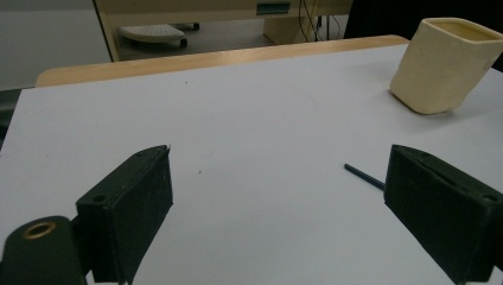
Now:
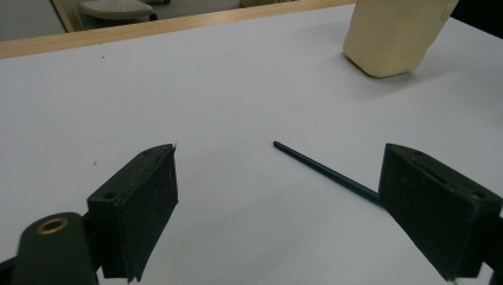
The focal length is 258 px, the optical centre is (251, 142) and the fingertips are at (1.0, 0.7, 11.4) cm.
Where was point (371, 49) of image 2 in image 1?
[420, 90]
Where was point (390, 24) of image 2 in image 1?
[438, 70]
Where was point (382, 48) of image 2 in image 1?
[430, 89]
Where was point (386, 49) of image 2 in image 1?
[434, 91]
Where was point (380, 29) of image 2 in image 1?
[429, 73]
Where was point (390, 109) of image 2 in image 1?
[437, 143]
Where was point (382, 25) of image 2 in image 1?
[432, 71]
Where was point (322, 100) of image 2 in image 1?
[376, 131]
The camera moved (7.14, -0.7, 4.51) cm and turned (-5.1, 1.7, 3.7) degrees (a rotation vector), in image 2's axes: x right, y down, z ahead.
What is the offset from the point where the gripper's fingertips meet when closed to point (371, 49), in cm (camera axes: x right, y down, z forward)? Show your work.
Same point in image 1: (420, 90)
Lens distortion: small
Corrected for the turn = (420, 90) rotated by (5.1, -1.7, -3.7) degrees = (409, 56)
Shift in x = 409 - 371 = 38 px
Pixels from centre = 409 - 251 = 158 px
Depth = (focal length × move right - pixels from centre × move ahead) / shift = (258 × 7.14 - 158 × 4.51) / 38 = (1842.12 - 712.58) / 38 = 1129.54 / 38 = 29.7 cm
Right of the camera = (x - centre x) × depth / focal length = (371 - 251) × 29.7 / 258 = 13.8 cm
Down from the camera = (y - centre y) × depth / focal length = (49 - 142) × 29.7 / 258 = -10.7 cm
Offset = (right, down, depth) - fingertips = (13.8, -10.7, 29.7) - (1.0, 0.7, 11.4) = (12.8, -11.4, 18.3) cm
Between the fingers? no
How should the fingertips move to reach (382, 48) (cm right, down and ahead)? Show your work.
Same point in image 1: (430, 89)
Lens distortion: small
Corrected for the turn = (430, 89) rotated by (5.1, -1.7, -3.7) degrees = (419, 55)
Shift in x = 419 - 382 = 37 px
Pixels from centre = 419 - 251 = 168 px
Depth = (focal length × move right - pixels from centre × move ahead) / shift = (258 × 7.14 - 168 × 4.51) / 37 = (1842.12 - 757.68) / 37 = 1084.44 / 37 = 29.3 cm
Right of the camera ≈ 15.0 cm
Down from the camera ≈ -10.8 cm
Offset = (right, down, depth) - fingertips = (15.0, -10.8, 29.3) - (1.0, 0.7, 11.4) = (14.0, -11.5, 17.9) cm
Between the fingers? no
